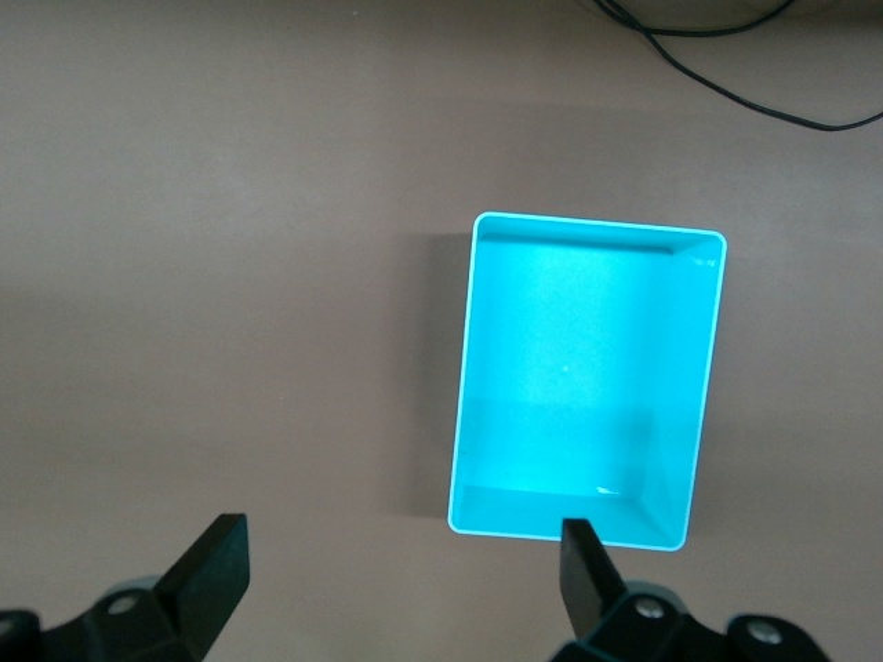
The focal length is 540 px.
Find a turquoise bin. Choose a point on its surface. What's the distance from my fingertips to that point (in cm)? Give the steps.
Where the fingertips would meet: at (409, 527), depth ≈ 16.4 cm
Turquoise bin: at (593, 313), depth ≈ 61.5 cm
Forward = object depth - fingertip depth = 61.5 - 16.4 = 45.1 cm
Right of the fingertips ≈ 18.3 cm
Down from the fingertips ≈ -8.2 cm
Total distance = √(forward² + right² + down²) = √(45.1² + 18.3² + (-8.2)²) = 49.4 cm
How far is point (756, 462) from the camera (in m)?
0.628
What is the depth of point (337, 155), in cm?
60.4
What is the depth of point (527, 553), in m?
0.645
